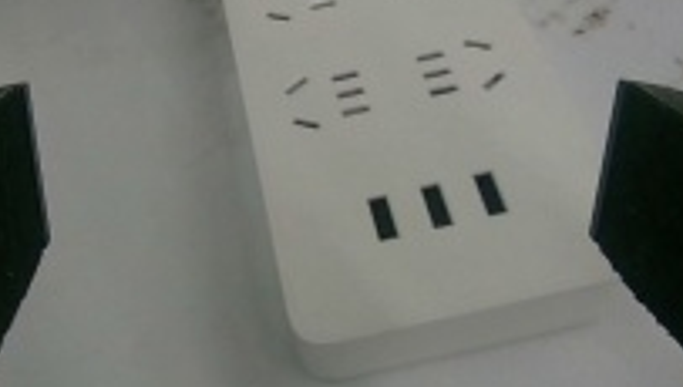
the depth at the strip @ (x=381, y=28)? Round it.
~9 inches
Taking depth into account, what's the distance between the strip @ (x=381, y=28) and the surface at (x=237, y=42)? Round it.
~2 inches
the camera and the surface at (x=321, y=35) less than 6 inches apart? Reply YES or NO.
NO
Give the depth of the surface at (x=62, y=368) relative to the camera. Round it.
~8 inches
